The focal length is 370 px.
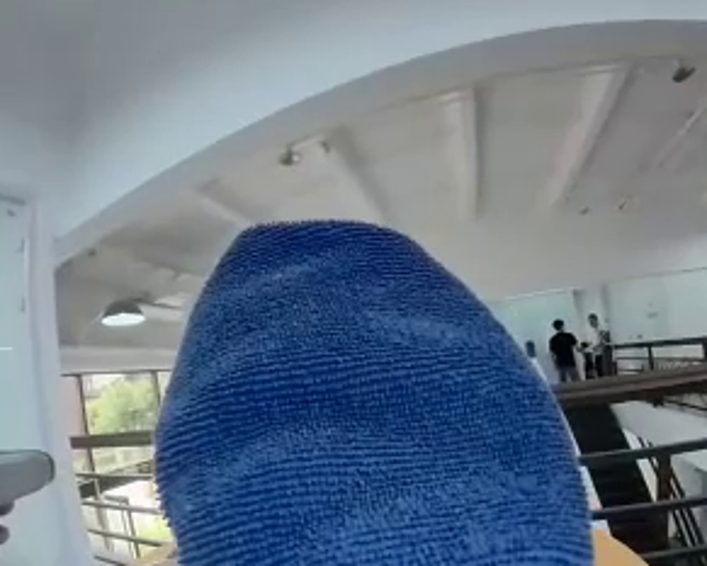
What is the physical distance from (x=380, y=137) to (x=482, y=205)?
2.833 meters

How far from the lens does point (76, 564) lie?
1.215 metres

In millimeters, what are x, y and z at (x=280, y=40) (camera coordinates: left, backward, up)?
(276, -1505, 1058)

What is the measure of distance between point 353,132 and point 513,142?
2.114 metres

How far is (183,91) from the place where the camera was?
1.648 m

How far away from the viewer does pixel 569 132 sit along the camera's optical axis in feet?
14.897

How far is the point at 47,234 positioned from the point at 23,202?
0.756 ft

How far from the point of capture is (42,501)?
121.0cm

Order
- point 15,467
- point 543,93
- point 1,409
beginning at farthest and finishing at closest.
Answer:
point 543,93 > point 1,409 > point 15,467

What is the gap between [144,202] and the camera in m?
1.743

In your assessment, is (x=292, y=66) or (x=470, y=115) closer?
(x=292, y=66)

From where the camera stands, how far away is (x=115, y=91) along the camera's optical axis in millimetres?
1869

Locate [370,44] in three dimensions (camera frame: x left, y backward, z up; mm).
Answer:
(-83, -1349, 897)

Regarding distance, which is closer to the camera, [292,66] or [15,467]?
[15,467]

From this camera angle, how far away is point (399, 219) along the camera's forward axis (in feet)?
21.936

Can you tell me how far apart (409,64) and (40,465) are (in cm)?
149.7

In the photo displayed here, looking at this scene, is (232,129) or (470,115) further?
(470,115)

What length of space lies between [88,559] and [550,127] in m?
6.020

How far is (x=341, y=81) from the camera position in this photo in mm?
1351

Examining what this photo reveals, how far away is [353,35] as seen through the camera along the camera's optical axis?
138.5cm

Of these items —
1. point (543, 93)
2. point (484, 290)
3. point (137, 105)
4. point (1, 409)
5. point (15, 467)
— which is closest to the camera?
point (15, 467)

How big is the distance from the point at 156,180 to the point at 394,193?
14.814 ft

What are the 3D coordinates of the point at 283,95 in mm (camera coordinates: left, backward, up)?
(256, -1429, 747)
